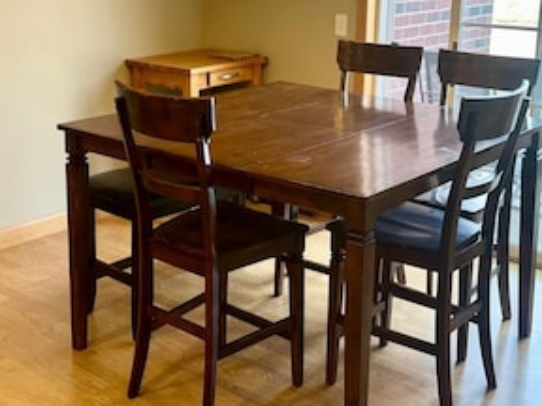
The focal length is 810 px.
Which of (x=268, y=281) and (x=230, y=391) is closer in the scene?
(x=230, y=391)

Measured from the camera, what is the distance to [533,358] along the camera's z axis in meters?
3.15

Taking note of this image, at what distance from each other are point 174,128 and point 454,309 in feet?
3.70

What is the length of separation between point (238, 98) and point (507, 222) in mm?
1190

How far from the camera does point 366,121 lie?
307 centimetres

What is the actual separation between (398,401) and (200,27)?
2.81 metres

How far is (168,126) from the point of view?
2.34m

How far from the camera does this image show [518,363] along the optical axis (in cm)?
311

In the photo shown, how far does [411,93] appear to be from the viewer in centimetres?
356

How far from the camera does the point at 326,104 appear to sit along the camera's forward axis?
3337mm

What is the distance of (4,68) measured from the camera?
3.86m

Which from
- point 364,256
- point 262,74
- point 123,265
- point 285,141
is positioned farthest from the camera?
point 262,74

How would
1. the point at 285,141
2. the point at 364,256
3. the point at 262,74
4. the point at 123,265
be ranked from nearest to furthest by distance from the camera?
1. the point at 364,256
2. the point at 285,141
3. the point at 123,265
4. the point at 262,74

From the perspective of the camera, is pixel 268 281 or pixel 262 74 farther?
pixel 262 74

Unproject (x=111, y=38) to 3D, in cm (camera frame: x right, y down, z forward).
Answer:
(-87, -90, 435)

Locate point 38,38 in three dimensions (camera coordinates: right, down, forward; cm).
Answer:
(-117, -83, 397)

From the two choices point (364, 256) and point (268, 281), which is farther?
point (268, 281)

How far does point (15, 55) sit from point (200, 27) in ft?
4.36

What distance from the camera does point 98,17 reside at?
4246 mm

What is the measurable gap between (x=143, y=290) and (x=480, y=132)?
118 centimetres

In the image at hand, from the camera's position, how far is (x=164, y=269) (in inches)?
153

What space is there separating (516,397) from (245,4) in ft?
8.99

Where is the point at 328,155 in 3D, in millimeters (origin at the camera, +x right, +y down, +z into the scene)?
(182, -155, 2570)
